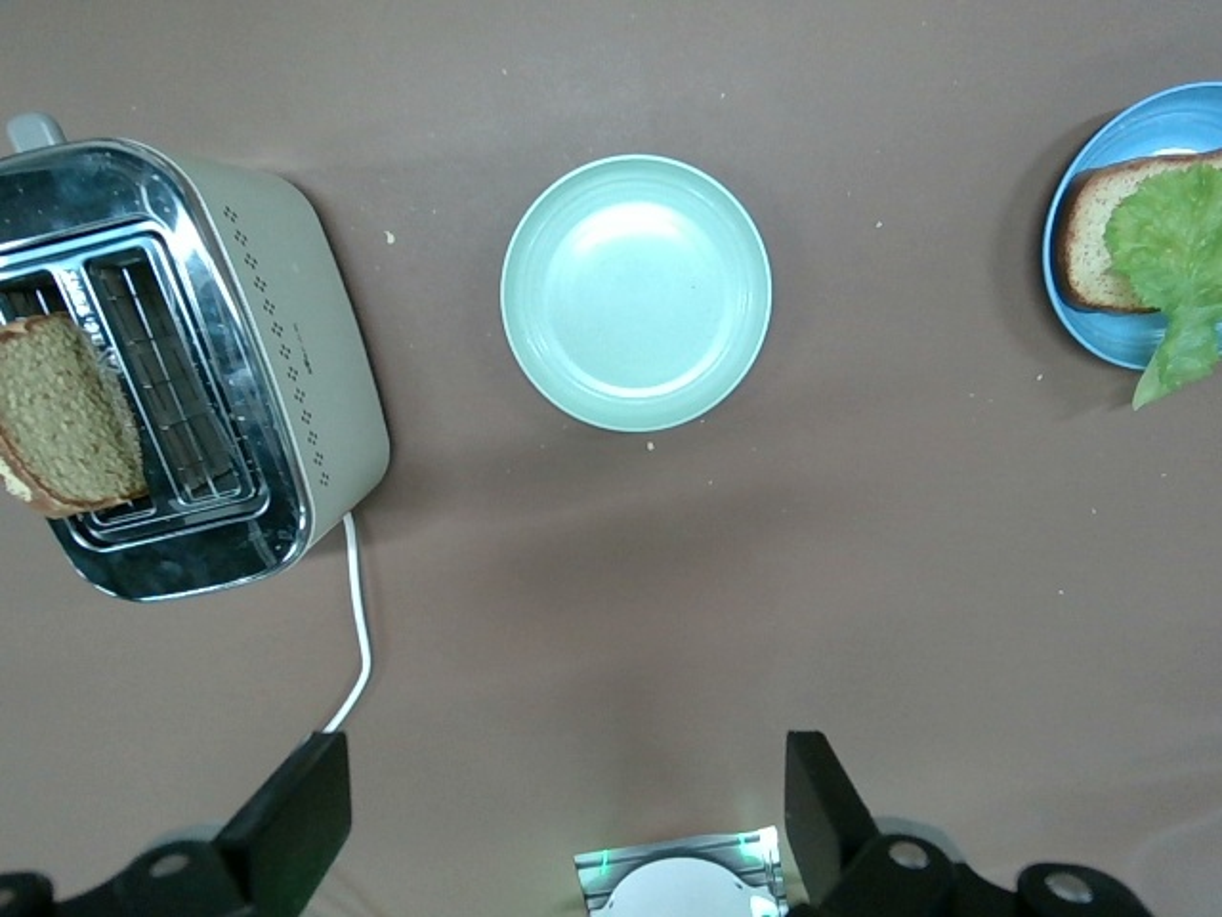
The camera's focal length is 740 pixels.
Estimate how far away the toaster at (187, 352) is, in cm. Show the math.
Actual span ≈ 24.1 cm
Edges: (137, 144), (244, 582)
Apparent span = sqrt((244 - 137)^2 + (582 - 144)^2) = 451 px
Distance = focal length * actual span / apparent span = 740 * 24.1 / 451 = 39.5 cm
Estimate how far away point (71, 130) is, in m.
0.532
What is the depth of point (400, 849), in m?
0.711
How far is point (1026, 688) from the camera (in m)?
0.661
